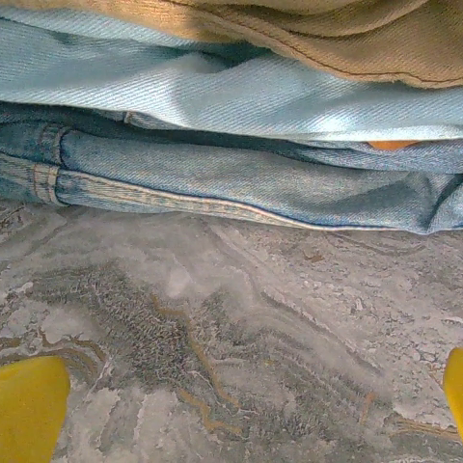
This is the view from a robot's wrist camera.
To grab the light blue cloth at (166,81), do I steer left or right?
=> Left.
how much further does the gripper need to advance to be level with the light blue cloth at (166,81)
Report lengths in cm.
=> 8.6 centimetres.
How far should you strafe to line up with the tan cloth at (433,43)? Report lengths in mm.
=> Right 63 millimetres.
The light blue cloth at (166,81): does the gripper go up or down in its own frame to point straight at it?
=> Up.
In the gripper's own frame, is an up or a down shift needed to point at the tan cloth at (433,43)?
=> Up.
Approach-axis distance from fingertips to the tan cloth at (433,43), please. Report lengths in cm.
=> 7.9 centimetres.
